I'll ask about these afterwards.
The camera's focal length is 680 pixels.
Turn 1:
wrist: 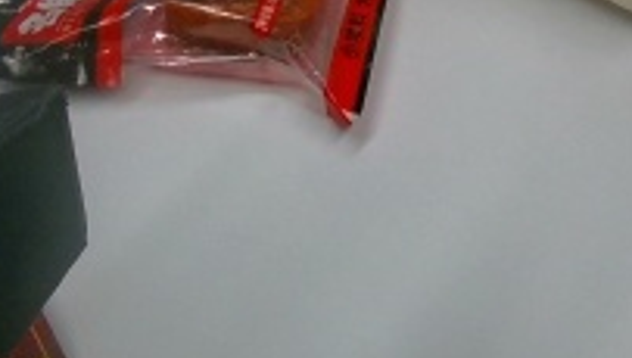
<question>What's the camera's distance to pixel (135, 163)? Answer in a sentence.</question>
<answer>The depth of pixel (135, 163) is 0.228 m.</answer>
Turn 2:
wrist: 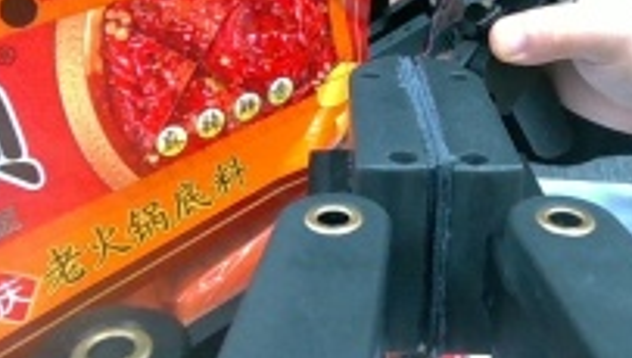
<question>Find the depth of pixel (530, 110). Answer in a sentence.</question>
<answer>Seen from the camera, pixel (530, 110) lies at a depth of 0.349 m.</answer>
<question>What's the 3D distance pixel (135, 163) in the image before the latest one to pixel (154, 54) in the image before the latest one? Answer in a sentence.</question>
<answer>A string stretched from pixel (135, 163) in the image before the latest one to pixel (154, 54) in the image before the latest one would measure 0.040 m.</answer>
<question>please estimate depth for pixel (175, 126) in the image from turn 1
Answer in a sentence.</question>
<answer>The photo places pixel (175, 126) in the image from turn 1 at a depth of 0.237 m.</answer>
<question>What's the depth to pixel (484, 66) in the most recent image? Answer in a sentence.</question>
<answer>Seen from the camera, pixel (484, 66) in the most recent image lies at a depth of 0.290 m.</answer>
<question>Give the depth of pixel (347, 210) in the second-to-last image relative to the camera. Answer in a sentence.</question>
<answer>The distance between the lens and pixel (347, 210) in the second-to-last image is 0.217 m.</answer>
